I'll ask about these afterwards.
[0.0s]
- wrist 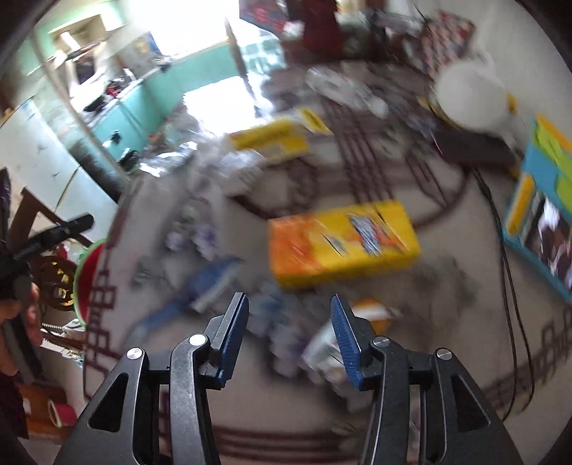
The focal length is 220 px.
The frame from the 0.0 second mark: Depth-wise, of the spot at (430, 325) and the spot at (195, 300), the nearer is the spot at (430, 325).
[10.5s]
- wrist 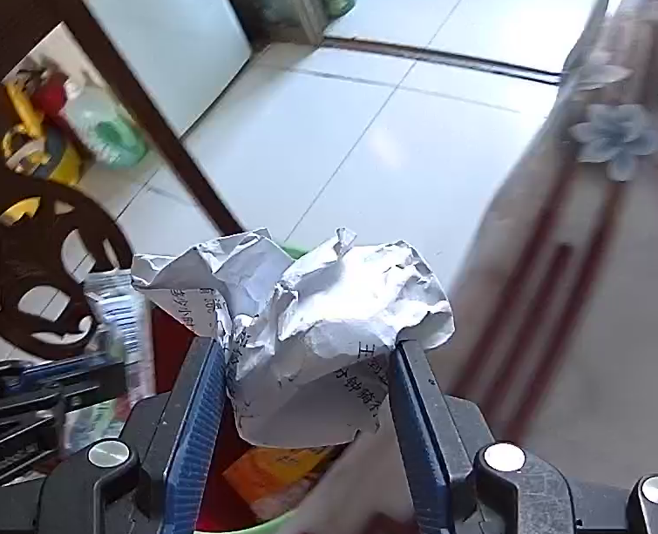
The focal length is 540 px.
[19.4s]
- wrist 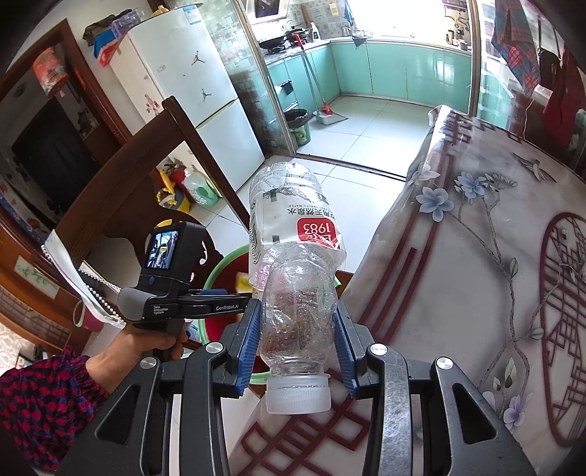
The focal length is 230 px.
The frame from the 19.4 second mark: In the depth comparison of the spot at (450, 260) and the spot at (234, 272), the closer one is the spot at (450, 260).
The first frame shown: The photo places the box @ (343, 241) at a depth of 7.6 inches.
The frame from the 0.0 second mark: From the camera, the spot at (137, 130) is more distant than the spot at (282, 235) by 58.3 inches.
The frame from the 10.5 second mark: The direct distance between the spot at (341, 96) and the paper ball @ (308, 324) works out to 59.9 inches.
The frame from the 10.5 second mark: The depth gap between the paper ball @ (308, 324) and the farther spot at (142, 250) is 52.4 inches.
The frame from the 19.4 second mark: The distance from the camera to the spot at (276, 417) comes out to 7.2 inches.
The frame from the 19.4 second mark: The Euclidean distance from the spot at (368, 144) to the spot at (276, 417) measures 71.4 inches.
